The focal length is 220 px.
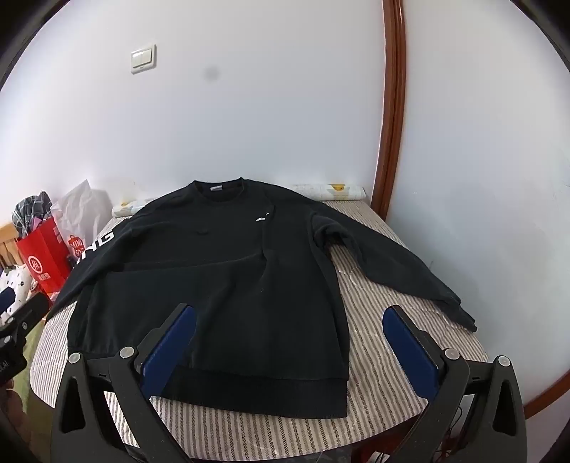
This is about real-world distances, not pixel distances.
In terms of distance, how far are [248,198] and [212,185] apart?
0.13 m

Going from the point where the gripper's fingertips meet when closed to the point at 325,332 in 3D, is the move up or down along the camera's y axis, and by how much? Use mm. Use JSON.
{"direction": "down", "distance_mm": 104}

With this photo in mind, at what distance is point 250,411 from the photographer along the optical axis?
0.21 meters

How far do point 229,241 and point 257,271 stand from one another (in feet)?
0.44

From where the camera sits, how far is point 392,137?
633mm

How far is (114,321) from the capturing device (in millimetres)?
283

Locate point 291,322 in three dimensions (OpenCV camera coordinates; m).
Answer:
(0.005, 0.130, 0.330)

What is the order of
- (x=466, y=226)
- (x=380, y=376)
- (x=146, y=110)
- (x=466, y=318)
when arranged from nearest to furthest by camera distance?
(x=380, y=376)
(x=466, y=318)
(x=466, y=226)
(x=146, y=110)

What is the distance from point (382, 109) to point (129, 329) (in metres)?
0.93

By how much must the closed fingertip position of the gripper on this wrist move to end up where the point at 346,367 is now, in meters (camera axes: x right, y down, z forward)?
(0.081, 0.140, 0.133)

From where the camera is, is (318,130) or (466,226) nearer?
(466,226)

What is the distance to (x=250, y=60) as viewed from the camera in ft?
1.63

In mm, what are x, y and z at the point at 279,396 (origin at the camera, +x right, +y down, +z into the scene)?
(-12, 199, 231)

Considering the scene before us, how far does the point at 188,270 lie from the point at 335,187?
556 millimetres

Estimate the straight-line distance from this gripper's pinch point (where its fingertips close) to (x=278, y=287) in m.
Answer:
0.27

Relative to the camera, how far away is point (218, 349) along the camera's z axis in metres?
0.28

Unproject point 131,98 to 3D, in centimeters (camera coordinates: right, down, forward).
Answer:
(-51.6, -46.7, 46.8)

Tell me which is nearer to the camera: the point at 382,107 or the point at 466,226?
the point at 466,226

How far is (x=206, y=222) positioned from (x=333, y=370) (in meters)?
0.49

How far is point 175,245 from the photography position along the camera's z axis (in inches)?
19.42

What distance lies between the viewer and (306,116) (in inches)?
24.71

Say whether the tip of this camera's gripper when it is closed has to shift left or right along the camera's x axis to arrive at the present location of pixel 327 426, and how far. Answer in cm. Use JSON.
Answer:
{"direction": "right", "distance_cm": 4.8}

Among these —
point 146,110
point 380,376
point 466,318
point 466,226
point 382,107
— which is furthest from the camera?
point 382,107

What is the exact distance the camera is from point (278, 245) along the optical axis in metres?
0.50

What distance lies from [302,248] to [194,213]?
1.176 ft

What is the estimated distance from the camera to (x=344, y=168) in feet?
2.46
